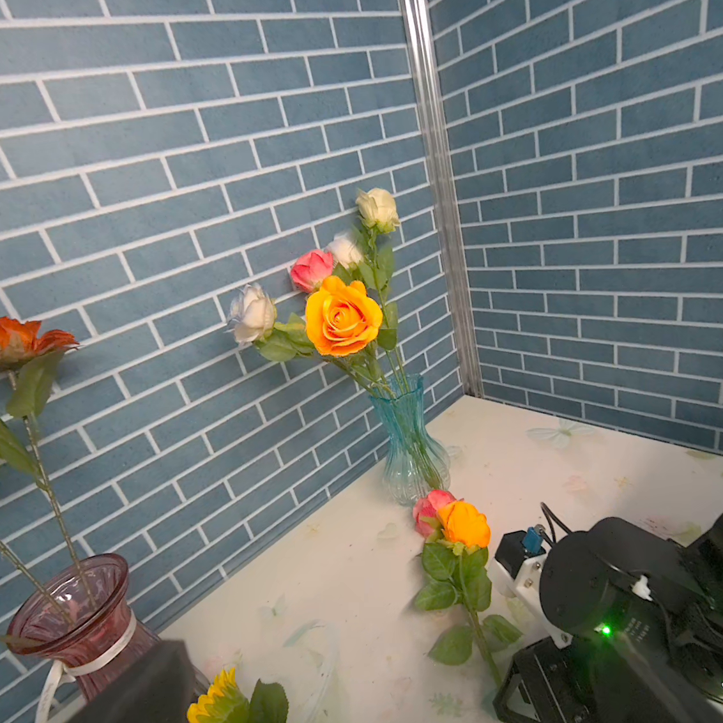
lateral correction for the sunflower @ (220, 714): left
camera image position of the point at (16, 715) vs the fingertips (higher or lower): lower
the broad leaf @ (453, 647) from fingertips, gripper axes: 7.1 cm to the right; 36.4 cm down; 25.2 cm forward
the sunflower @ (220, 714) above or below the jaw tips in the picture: below
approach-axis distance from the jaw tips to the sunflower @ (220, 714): 18.0 cm
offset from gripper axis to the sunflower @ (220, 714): 16.5 cm to the left; 35.3 cm down
